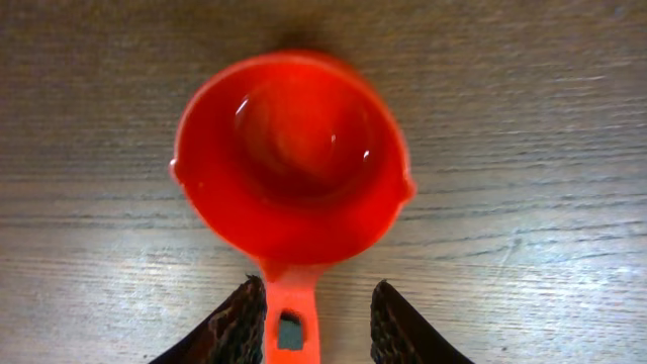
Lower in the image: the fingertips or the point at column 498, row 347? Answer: the point at column 498, row 347
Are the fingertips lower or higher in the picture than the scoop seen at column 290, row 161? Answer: lower
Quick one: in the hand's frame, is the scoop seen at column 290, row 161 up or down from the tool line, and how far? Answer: 3.1 centimeters up
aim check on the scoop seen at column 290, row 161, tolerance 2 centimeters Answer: nope
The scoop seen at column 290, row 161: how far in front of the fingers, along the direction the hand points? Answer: 2.9 centimeters
